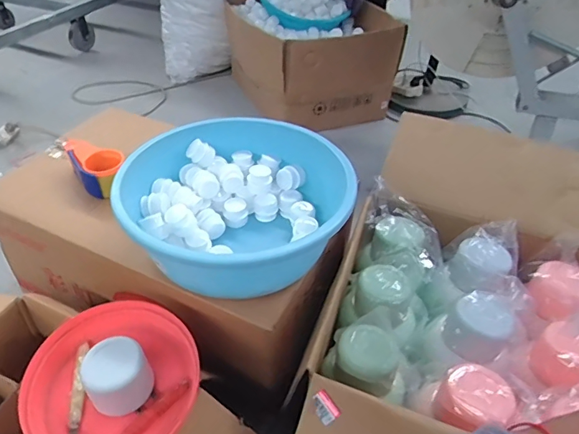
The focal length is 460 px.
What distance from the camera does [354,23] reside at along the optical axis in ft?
5.777

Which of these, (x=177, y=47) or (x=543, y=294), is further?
(x=177, y=47)

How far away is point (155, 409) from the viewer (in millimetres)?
590

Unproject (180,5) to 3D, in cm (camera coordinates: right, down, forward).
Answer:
(-44.8, -86.4, 180.7)

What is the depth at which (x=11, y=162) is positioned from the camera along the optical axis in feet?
4.806

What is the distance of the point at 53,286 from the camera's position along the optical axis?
0.905 m

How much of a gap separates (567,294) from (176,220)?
599 millimetres

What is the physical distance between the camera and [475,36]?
1.272m

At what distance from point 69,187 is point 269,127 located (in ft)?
1.345

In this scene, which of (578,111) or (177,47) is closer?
(578,111)

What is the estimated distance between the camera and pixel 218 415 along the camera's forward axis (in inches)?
24.84

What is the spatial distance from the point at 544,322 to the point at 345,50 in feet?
3.163

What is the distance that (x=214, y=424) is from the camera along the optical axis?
0.625 m

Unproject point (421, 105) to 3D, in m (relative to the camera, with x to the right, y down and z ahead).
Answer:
(0.470, -0.405, 1.709)

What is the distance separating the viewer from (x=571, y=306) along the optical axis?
0.733 m

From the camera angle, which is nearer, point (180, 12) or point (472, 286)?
point (472, 286)

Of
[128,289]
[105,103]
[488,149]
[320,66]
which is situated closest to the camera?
[128,289]

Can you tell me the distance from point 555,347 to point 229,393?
19.20 inches

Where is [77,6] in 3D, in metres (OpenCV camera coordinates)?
(-1.017, -1.011, 2.067)

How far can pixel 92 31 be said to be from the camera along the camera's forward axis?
214.3 centimetres

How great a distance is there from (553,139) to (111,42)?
6.317 feet

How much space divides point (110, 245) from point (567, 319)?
0.711m

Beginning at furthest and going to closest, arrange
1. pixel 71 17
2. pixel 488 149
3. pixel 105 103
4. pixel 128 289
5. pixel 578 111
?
pixel 71 17
pixel 105 103
pixel 578 111
pixel 488 149
pixel 128 289
